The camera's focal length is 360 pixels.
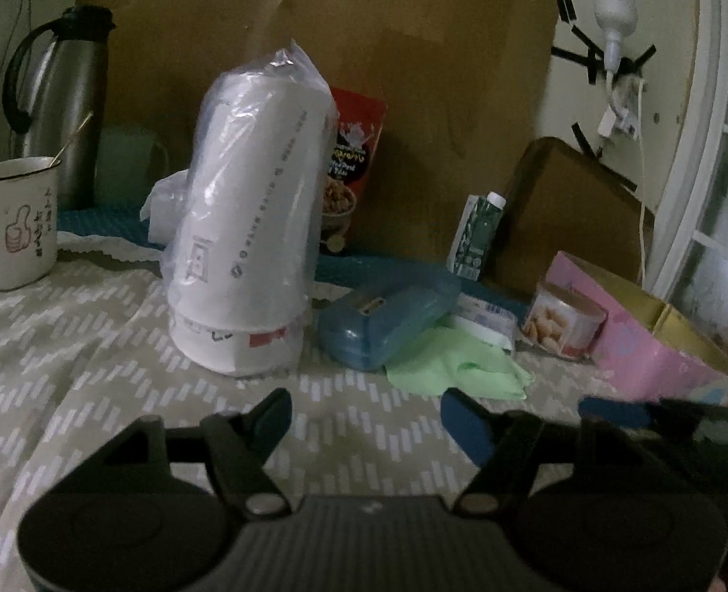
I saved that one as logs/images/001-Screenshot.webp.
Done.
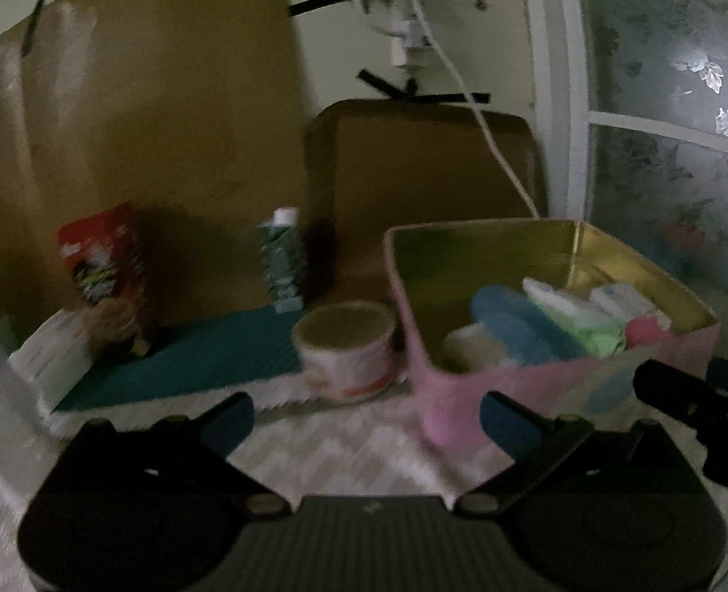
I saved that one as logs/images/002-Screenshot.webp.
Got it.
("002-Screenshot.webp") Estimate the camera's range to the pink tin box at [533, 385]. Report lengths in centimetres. 21.4 centimeters
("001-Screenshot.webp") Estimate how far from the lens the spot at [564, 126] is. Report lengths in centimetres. 48.9 centimeters
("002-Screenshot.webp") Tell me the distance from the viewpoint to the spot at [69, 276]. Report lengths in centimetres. 41.2 centimeters
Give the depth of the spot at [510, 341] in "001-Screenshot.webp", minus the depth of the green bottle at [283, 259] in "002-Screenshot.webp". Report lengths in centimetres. -16.6 centimeters
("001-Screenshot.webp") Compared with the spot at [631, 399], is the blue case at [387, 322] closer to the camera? Yep
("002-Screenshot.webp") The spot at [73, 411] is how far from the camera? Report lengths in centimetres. 29.2 centimeters
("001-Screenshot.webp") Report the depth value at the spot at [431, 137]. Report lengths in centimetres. 47.0 centimeters
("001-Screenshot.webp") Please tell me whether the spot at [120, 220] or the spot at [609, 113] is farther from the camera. The spot at [609, 113]
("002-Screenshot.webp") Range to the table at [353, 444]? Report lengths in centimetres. 26.0 centimeters
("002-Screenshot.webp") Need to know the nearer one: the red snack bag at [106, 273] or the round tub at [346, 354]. The round tub
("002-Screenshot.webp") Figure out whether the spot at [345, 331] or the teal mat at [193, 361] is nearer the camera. The spot at [345, 331]
